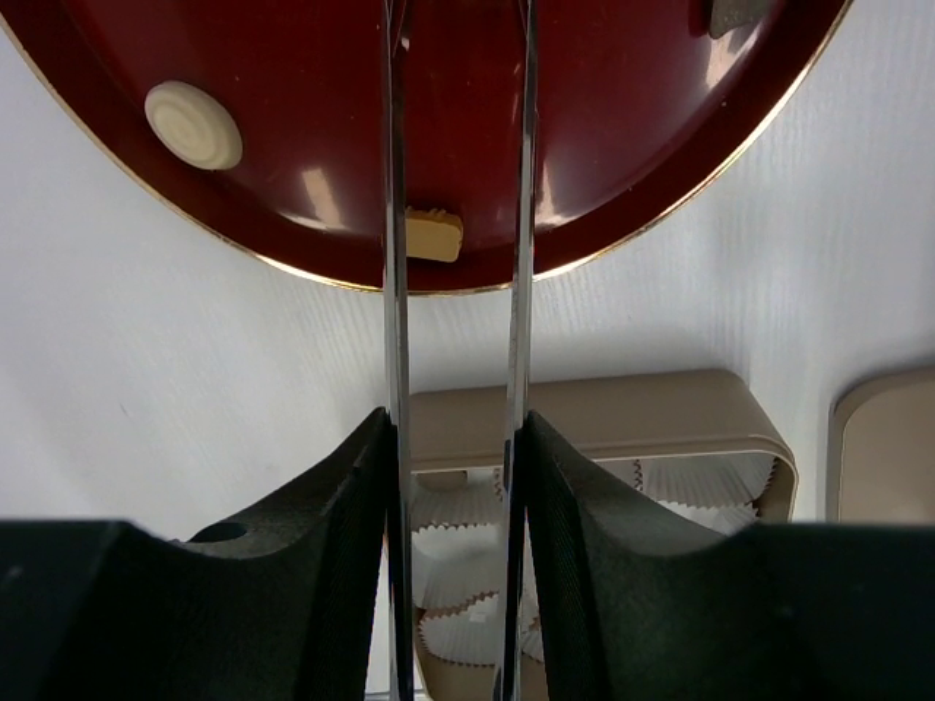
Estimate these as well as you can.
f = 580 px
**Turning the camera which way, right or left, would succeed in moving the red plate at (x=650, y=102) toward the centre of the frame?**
right

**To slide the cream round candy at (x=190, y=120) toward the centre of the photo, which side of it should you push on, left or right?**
left

